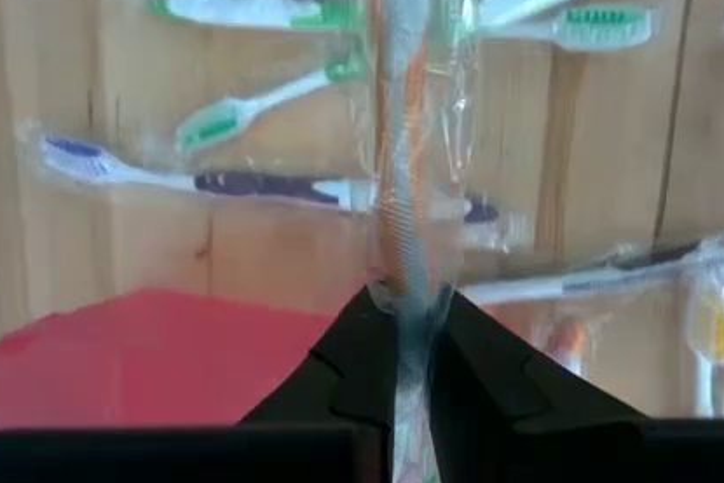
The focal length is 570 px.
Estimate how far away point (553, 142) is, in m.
0.210
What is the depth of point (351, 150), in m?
0.222
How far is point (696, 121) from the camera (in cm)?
20.1
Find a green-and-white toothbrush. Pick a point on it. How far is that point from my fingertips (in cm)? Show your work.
Where the fingertips would meet: pixel (417, 309), depth ≈ 10.9 cm
Green-and-white toothbrush: pixel (224, 119), depth ≈ 22.1 cm
Forward = object depth - fingertip depth = 22.1 - 10.9 = 11.2 cm
Right of the fingertips ≈ -6.4 cm
Down from the fingertips ≈ -5.5 cm
Straight-line distance = √(forward² + right² + down²) = √(11.2² + (-6.4)² + (-5.5)²) = 14.0 cm
